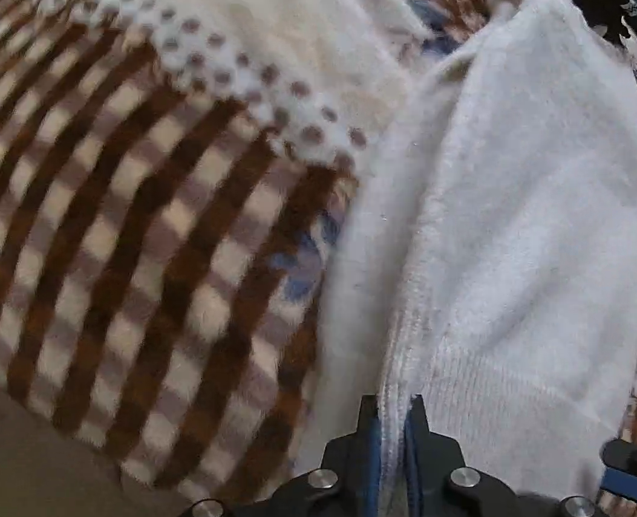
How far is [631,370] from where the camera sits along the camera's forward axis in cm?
21.7

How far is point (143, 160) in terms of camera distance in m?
0.157

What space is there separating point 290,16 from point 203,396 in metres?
0.214

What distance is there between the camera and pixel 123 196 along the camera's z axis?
152mm

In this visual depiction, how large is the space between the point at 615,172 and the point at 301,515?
1.208ft

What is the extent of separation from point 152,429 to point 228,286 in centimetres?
7.7

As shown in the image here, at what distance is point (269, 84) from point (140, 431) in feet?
0.598

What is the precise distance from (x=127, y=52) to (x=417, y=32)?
0.190 meters

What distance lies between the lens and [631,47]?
40.6cm

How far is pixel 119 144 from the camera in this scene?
0.503ft

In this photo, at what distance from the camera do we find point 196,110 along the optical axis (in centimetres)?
16.8

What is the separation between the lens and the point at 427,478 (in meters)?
0.072

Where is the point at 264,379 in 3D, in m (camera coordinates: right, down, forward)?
(-0.026, 0.054, 0.162)

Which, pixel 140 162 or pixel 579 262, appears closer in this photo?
pixel 140 162

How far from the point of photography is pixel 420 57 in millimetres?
219

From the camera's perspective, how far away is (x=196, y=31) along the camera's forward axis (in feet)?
0.564

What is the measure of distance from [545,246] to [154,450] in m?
0.256

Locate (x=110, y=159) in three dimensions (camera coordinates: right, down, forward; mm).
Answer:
(-100, -49, 151)

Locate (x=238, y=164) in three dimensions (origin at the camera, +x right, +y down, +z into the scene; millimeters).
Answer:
(-40, -46, 172)

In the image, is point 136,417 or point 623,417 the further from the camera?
point 623,417

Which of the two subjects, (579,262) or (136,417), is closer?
(136,417)
